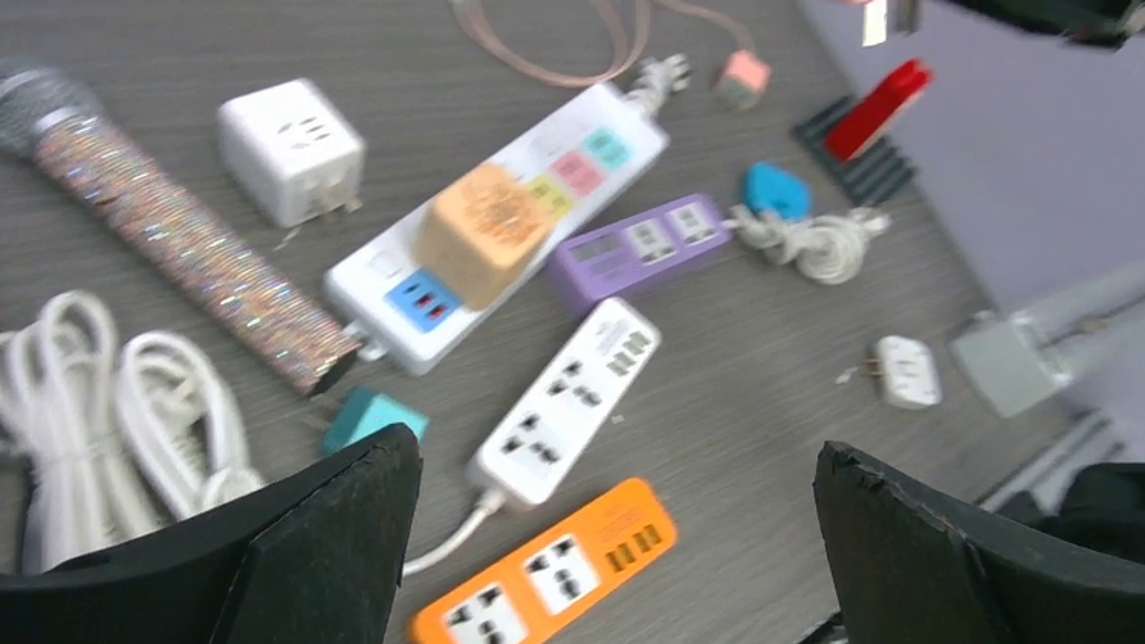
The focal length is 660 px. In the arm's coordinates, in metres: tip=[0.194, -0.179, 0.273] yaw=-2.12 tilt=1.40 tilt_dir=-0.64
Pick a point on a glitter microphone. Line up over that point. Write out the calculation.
Glitter microphone: pixel (43, 113)
Going straight down, the gripper lands at: (419, 605)
Offset right in the picture ≈ -0.224 m
Offset up in the picture ≈ 0.220 m
Picture right, in the arm's axes = (cos(yaw), sin(yaw)) = (cos(-2.12), sin(-2.12)) = (-0.522, -0.853)
Picture up, in the arm's axes = (-sin(yaw), cos(yaw)) = (0.853, -0.522)
Move = offset right · picture right + offset up · picture up = -0.224 · (-0.522, -0.853) + 0.220 · (0.853, -0.522) = (0.305, 0.076) m
Target = tip + move = (0.194, -0.179) + (0.305, 0.076) = (0.499, -0.103) m
Distance to move = √(0.305² + 0.076²) = 0.314 m
Already lined up (within 0.02 m)? 0.314 ≥ 0.02, so no
